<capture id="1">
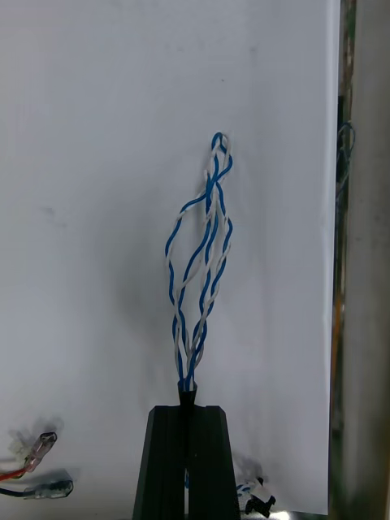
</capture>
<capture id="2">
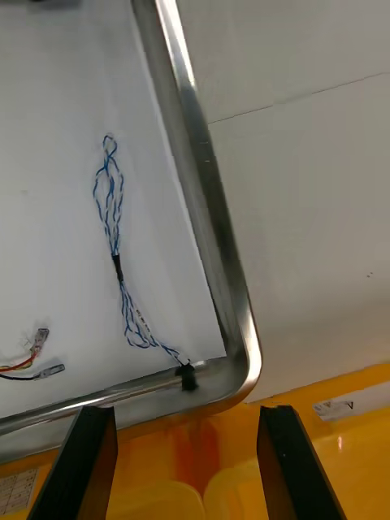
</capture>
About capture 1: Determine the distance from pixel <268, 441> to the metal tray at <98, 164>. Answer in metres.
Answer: A straight line from pixel <268, 441> to the metal tray at <98, 164> would be 0.138 meters long.
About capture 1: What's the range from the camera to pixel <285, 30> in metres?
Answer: The z-distance from the camera to pixel <285, 30> is 0.094 meters.
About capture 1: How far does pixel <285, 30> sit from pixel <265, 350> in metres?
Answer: As the crow flies, pixel <265, 350> to pixel <285, 30> is 0.110 meters.
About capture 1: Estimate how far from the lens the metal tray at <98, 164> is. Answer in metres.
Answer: From the lens, the metal tray at <98, 164> is about 0.107 meters away.
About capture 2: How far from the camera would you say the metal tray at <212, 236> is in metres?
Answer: The camera sees the metal tray at <212, 236> at a depth of 0.203 meters.
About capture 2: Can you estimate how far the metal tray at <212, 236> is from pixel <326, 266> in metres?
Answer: The distance separating pixel <326, 266> and the metal tray at <212, 236> is roughly 0.100 meters.
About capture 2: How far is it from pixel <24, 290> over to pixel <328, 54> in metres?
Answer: The 3D distance between pixel <24, 290> and pixel <328, 54> comes to 0.257 meters.
